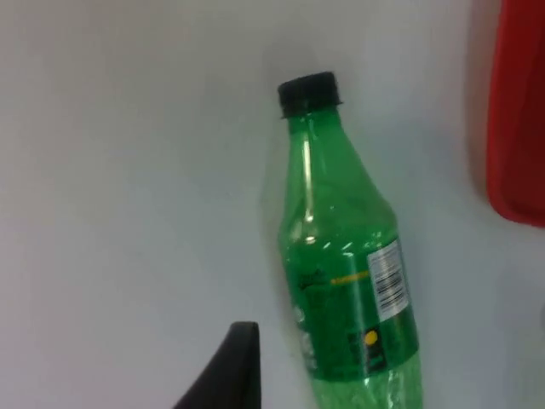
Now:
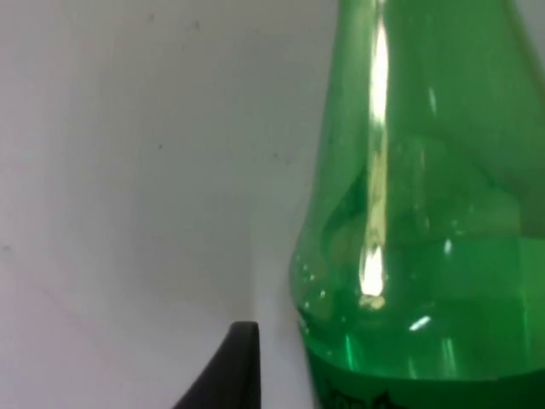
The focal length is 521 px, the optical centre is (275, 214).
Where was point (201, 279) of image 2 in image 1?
[231, 257]
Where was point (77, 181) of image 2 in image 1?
[173, 215]
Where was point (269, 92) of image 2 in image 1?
[257, 169]
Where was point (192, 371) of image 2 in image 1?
[229, 304]
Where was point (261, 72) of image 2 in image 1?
[254, 161]
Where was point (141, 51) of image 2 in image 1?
[202, 156]
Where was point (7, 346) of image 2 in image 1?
[138, 300]
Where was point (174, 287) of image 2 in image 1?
[219, 262]
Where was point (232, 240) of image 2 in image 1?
[245, 237]
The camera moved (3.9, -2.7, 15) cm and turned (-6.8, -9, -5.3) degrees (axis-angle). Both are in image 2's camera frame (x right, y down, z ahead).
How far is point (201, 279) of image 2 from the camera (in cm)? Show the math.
Match in image 1: (231, 257)
Lens distortion: small
With the camera's turn undone = (231, 257) rotated by (6.8, 9, 5.3) degrees = (312, 195)
Disparity in x = 312 − 201 = 111 px
Pixels from centre = 312 − 275 = 37 px
Depth = (focal length × move right − pixels from centre × move ahead) / disparity = (521 × 3.9 − 37 × 15) / 111 = (2031.9 − 555) / 111 = 1476.9 / 111 = 13.3 cm
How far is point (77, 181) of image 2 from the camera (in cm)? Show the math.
Match in image 1: (173, 215)
Lens distortion: small
With the camera's turn undone = (173, 215) rotated by (6.8, 9, 5.3) degrees = (259, 148)
Disparity in x = 259 − 77 = 182 px
Pixels from centre = 259 − 275 = -16 px
Depth = (focal length × move right − pixels from centre × move ahead) / disparity = (521 × 3.9 − (-16) × 15) / 182 = (2031.9 − (-240)) / 182 = 2271.9 / 182 = 12.5 cm
